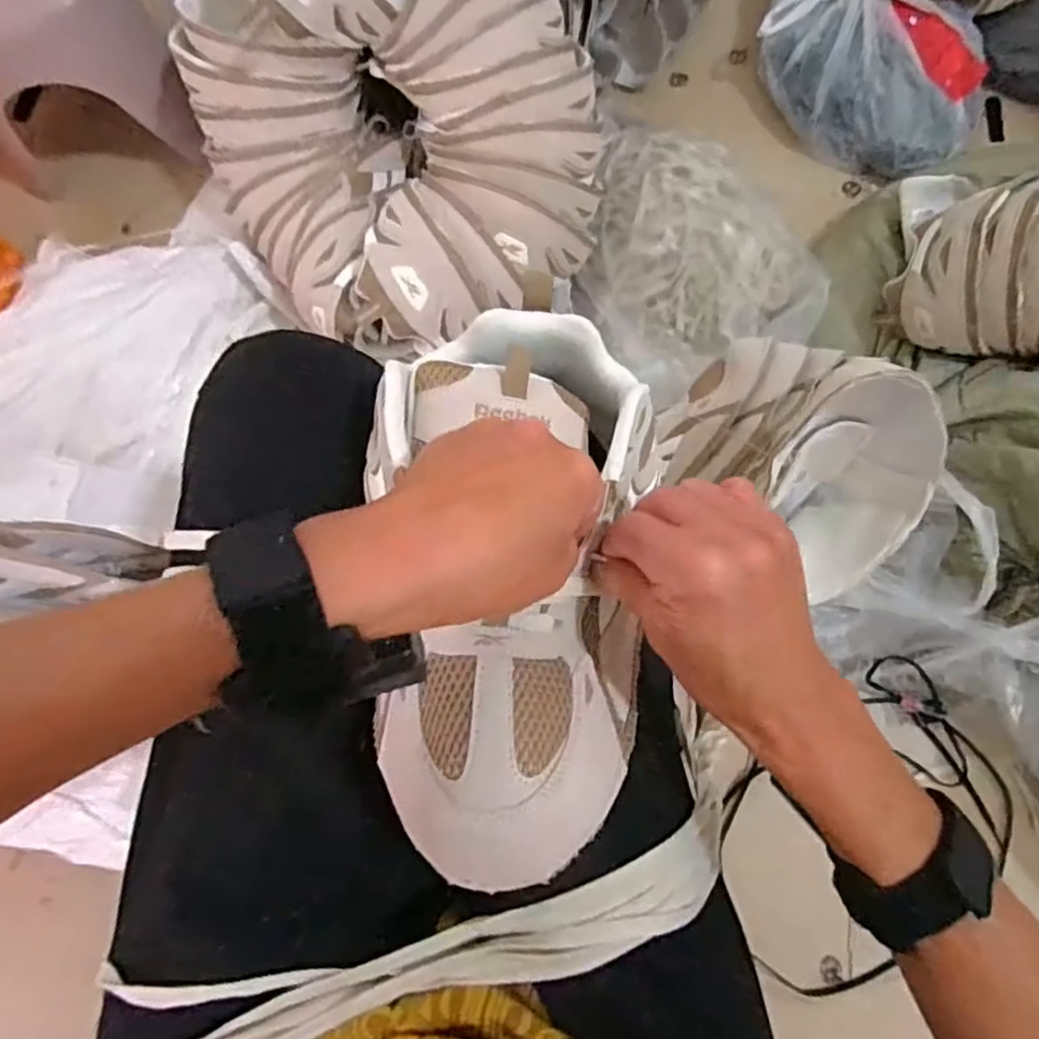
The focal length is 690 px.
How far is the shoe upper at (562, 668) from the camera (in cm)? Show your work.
Endpoints: (526, 310), (474, 890)
Physical size ≈ 25.5 cm
Size in the image = √((526 - 474)² + (890 - 310)²) = 582 px
Depth = focal length · physical size / size in the image = 690 · 25.5 / 582 = 30.2 cm
